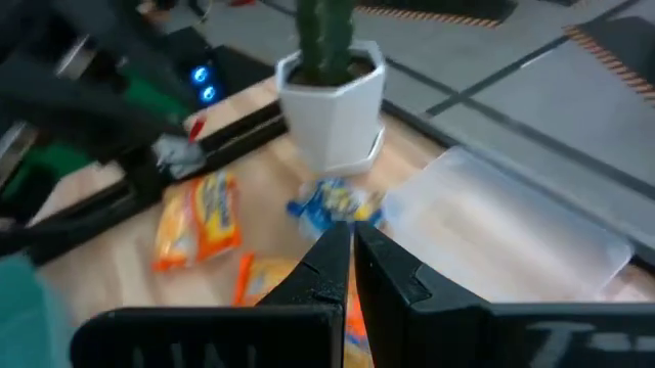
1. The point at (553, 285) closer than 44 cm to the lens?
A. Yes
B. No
A
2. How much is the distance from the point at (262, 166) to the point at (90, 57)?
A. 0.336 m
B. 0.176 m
A
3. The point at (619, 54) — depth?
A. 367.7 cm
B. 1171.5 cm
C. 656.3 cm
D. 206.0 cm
D
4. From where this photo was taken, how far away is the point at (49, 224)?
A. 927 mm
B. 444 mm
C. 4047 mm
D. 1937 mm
B
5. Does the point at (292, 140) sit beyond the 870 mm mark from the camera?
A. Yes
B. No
B
